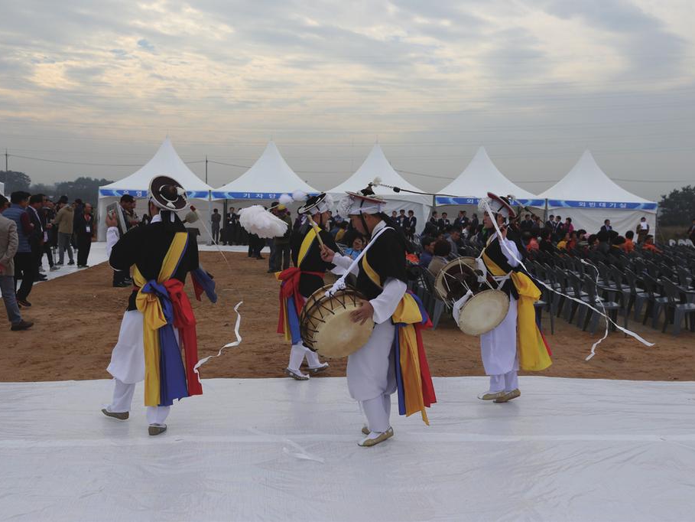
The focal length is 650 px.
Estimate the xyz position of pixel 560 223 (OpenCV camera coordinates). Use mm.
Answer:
(7502, -1336, 23220)

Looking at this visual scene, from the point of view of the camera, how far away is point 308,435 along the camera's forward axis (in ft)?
14.2

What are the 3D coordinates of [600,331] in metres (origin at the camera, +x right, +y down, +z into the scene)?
(3.52, 0.97, 9.17)

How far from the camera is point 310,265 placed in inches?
230

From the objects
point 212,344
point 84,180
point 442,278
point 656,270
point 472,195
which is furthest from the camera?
point 84,180

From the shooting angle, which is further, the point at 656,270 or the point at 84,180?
the point at 84,180

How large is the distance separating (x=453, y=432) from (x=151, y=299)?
7.20 ft

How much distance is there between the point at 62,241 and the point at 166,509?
43.3 ft

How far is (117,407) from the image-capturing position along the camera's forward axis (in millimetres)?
4517

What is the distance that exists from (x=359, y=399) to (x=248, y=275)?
11.2 metres

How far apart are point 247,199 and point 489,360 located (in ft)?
69.9

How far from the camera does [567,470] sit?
3.83m

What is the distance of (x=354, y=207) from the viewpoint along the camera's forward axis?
419 cm

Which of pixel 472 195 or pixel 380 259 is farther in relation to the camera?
pixel 472 195

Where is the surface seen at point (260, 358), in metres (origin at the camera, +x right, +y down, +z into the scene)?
(-0.90, 1.01, 6.76)

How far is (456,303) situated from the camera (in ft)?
17.1

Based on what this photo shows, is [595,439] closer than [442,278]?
Yes

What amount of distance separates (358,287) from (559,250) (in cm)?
941

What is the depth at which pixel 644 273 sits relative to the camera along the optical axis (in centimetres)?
960

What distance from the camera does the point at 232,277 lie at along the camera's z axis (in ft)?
48.0

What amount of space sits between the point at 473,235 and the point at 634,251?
6204 millimetres

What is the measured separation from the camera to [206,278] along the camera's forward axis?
4.69 metres

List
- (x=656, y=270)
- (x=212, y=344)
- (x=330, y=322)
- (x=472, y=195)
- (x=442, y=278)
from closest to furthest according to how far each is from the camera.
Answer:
1. (x=330, y=322)
2. (x=442, y=278)
3. (x=212, y=344)
4. (x=656, y=270)
5. (x=472, y=195)
